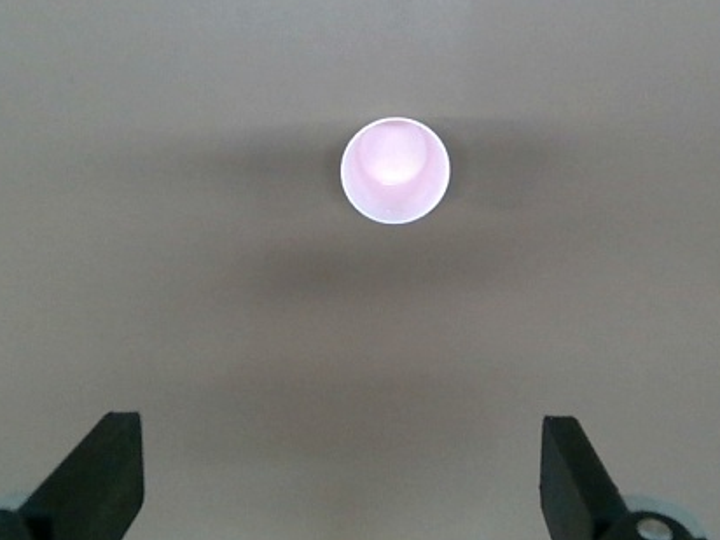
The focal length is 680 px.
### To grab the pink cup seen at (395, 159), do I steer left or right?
right

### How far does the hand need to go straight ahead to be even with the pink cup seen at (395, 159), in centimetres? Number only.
39.0

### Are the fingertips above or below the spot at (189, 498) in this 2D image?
above

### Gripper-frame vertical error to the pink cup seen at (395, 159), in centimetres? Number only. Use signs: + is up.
4.1

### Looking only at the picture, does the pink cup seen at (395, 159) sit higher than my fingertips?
yes

